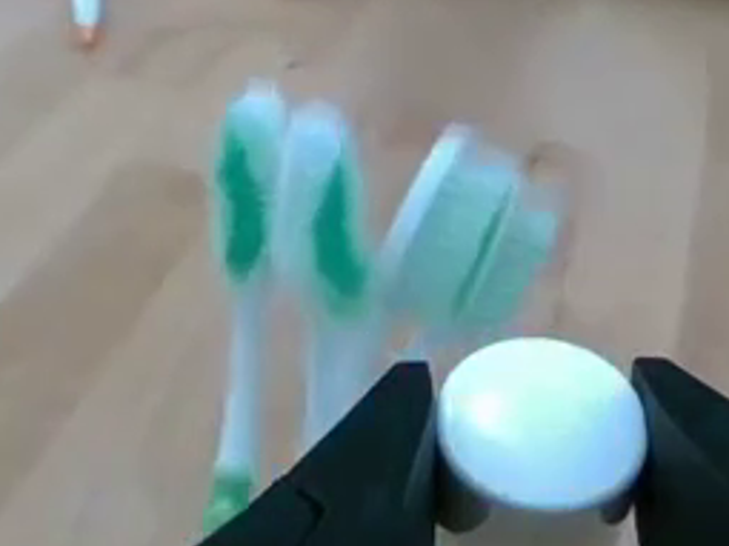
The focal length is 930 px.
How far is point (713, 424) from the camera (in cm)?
8.6
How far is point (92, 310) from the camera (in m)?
0.33
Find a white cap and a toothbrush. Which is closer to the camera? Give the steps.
White cap: pixel (541, 427), depth: about 10.1 cm
Toothbrush: pixel (321, 250), depth: about 13.6 cm
Compare the depths: 10.1 < 13.6
Closer: white cap
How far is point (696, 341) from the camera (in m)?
0.34
